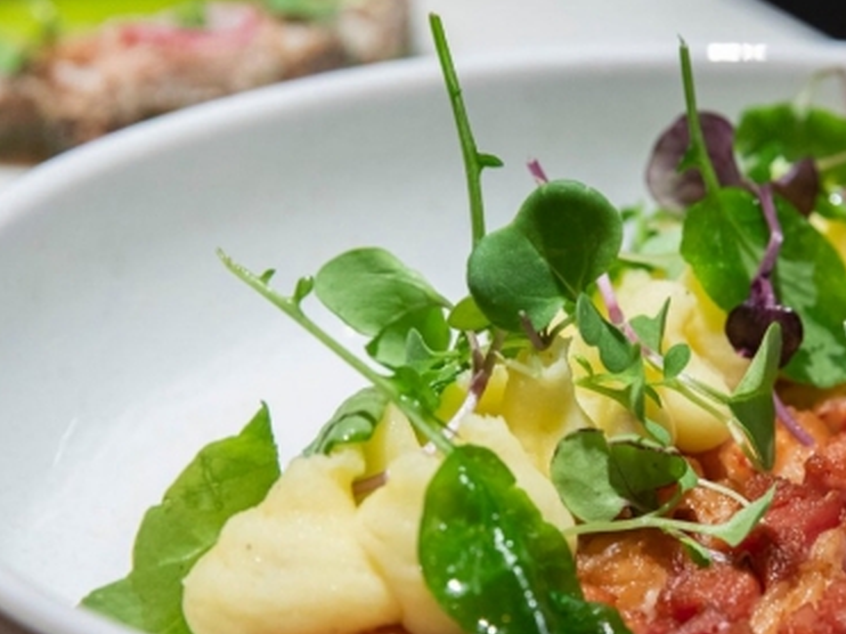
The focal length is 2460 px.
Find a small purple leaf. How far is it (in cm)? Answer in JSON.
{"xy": [682, 179], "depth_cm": 36.4}
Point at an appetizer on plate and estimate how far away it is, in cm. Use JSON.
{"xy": [678, 448], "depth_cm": 30.1}
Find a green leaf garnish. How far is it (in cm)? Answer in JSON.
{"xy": [514, 573], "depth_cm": 25.5}
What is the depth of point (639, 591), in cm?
27.7
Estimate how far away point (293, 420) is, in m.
0.343
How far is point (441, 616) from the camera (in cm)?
26.1
